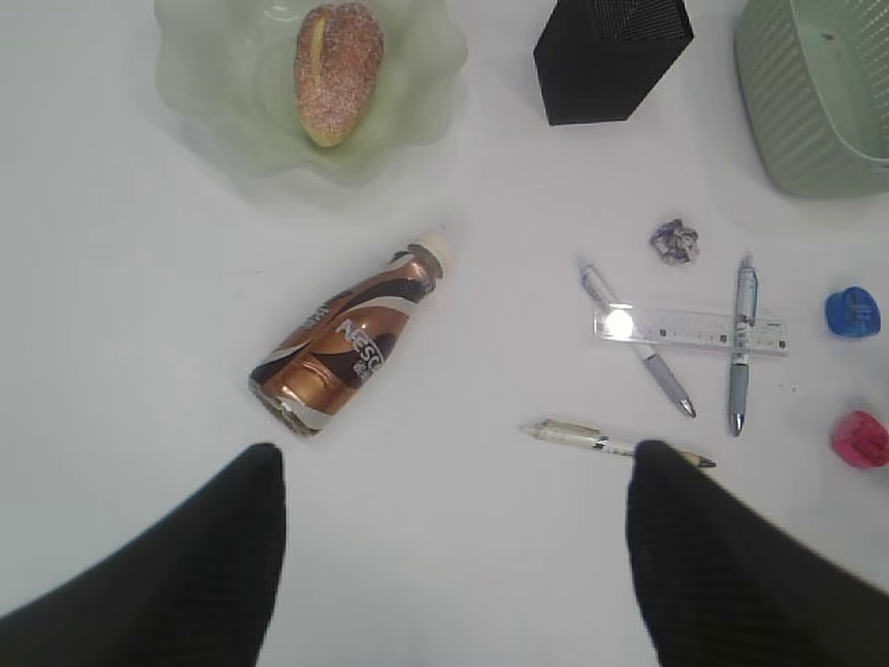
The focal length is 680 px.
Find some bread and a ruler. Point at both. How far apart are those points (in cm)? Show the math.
Bread: pixel (341, 35), depth ≈ 48.0 cm
Ruler: pixel (625, 323), depth ≈ 52.7 cm
Gap across the image ≈ 29.2 cm
Depth gap = 52.7 - 48.0 = 4.7 cm
Distance = √(gap across the image² + depth gap²) = √(29.2² + 4.7²) = 29.6 cm
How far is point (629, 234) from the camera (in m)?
0.553
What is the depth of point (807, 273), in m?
0.573
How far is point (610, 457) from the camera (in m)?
0.499
